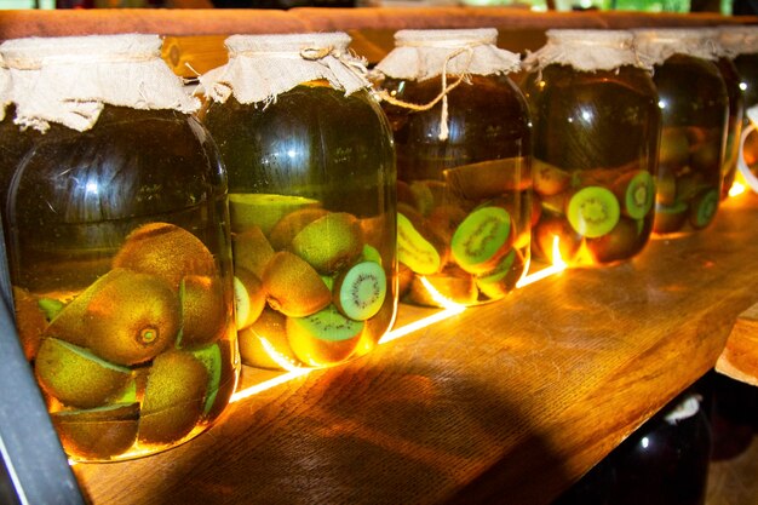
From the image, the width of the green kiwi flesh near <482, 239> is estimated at 43 mm.
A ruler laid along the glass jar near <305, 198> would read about 231 mm.
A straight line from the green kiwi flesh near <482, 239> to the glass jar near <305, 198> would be 188 mm long.
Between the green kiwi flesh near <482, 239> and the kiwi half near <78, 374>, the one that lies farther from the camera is the green kiwi flesh.
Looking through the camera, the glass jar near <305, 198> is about 868 mm away.
